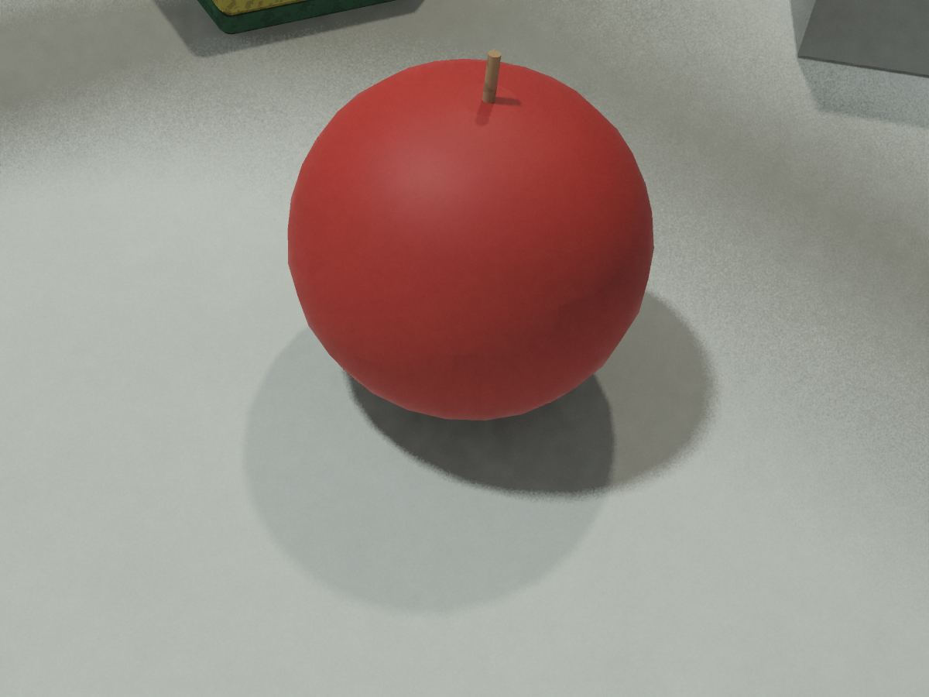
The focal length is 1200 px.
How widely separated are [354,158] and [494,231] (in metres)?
0.032

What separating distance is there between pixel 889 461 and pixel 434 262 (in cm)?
12.2

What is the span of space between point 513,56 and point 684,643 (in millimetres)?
208

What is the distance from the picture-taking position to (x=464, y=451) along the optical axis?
0.263m

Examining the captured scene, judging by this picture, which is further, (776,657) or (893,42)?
(893,42)

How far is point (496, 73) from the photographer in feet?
0.746

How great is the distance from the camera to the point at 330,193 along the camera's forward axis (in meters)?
0.231

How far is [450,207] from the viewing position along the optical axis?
22.0 cm

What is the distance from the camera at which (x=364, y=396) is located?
27.2 cm

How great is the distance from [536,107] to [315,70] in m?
0.145

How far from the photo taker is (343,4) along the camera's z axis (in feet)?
1.257

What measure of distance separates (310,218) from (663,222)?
0.124m

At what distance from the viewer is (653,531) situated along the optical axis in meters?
0.253

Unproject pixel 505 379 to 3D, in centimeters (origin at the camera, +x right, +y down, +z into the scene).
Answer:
(0.8, 0.6, 23.4)

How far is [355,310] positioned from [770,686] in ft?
0.351

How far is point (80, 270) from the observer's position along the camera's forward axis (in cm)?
29.2

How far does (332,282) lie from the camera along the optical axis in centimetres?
23.2

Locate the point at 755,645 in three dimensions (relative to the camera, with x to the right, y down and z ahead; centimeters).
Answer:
(5.7, 5.8, 23.6)

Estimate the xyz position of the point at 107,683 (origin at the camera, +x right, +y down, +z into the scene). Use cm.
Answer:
(-6.5, 6.1, 21.8)

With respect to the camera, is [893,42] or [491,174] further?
[893,42]
